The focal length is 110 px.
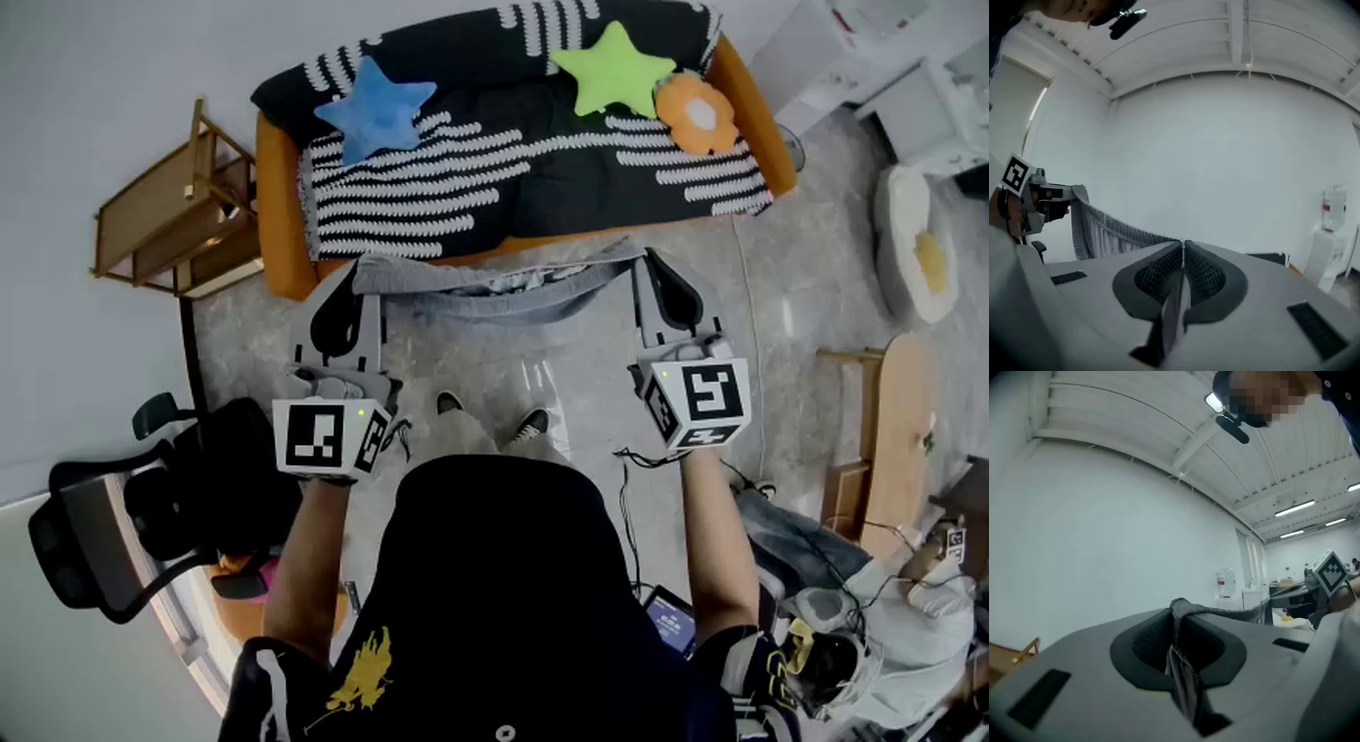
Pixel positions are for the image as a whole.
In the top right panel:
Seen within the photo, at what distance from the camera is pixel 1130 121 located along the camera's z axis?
1.524 metres

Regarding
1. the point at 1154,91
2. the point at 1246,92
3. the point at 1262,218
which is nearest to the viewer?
the point at 1262,218

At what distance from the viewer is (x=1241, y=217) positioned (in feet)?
3.018

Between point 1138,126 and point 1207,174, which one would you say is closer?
point 1207,174

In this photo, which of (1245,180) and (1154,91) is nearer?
(1245,180)

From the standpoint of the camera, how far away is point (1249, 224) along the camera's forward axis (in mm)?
884

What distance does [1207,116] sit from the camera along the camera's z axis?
1.133 m

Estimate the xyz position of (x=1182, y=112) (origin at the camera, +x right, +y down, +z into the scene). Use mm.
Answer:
(85, -941, 1249)

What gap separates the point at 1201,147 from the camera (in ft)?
3.680

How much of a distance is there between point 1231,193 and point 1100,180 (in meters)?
1.851

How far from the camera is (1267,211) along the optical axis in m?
0.840

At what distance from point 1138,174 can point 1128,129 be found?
2.517ft

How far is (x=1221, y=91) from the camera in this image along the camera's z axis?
3.601 ft

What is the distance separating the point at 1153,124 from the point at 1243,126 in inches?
43.62

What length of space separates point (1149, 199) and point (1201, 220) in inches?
24.62

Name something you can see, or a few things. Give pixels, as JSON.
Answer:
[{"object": "pleated band", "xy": [1105, 232]}]

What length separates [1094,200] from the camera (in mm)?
1568

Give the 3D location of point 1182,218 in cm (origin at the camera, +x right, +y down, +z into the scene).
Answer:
(8.4, 34.3, 111.0)
